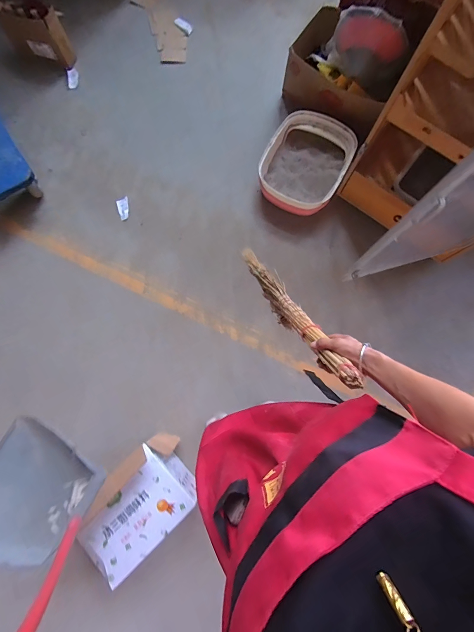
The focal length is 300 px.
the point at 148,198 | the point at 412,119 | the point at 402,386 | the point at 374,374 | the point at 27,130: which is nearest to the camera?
the point at 402,386

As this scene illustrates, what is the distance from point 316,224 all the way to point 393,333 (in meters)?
0.639

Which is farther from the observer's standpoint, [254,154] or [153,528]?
[254,154]

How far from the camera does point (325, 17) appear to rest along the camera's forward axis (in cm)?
151.7

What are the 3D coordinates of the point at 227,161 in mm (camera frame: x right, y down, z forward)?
(-51, -816, 1608)

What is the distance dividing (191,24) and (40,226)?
1.527 meters

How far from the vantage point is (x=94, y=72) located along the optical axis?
5.709ft

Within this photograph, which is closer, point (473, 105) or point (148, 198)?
point (473, 105)

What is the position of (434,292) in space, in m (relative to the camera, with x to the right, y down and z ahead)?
(0.953, -0.114, 1.467)

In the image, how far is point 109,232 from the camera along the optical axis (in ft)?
5.010

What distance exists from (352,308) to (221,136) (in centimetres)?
111.6

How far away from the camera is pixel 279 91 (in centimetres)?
171.2

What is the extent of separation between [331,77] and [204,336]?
1.379 metres

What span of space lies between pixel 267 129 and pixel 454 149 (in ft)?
3.287

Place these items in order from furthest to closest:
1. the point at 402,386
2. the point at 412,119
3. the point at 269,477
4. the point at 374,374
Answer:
the point at 412,119
the point at 374,374
the point at 402,386
the point at 269,477

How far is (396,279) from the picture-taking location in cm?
147.7

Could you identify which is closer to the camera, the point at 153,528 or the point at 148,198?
the point at 153,528

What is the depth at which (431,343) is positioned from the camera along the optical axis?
141.1 cm

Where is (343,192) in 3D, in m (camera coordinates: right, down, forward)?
(0.515, -0.594, 1.470)

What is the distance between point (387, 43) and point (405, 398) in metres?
1.595

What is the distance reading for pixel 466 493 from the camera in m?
0.171

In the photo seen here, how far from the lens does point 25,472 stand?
766 millimetres

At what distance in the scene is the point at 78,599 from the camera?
3.883 ft
